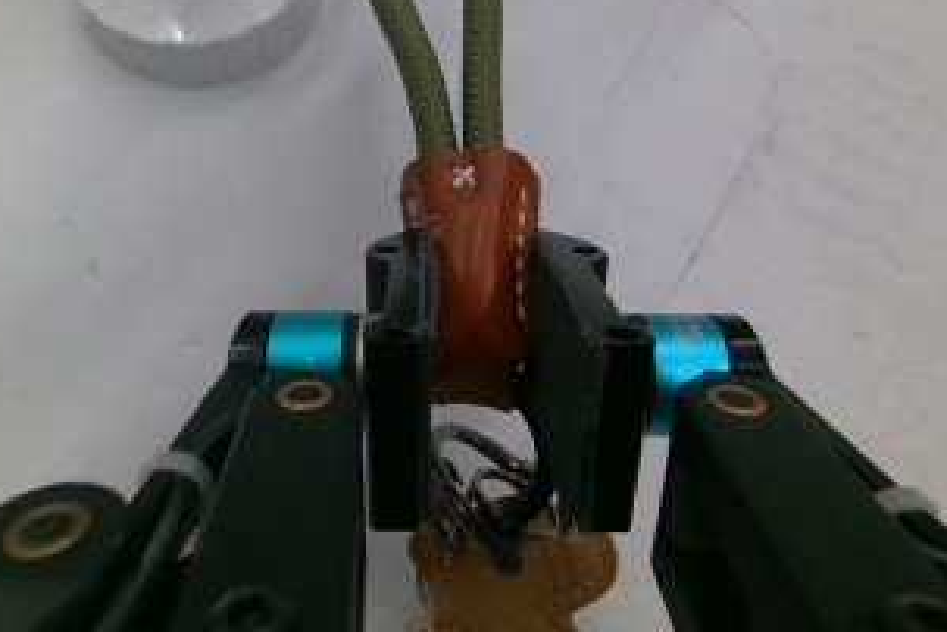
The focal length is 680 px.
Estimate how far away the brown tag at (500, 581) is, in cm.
9.7
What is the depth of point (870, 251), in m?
0.162
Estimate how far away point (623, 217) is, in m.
0.160
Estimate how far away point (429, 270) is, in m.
0.096
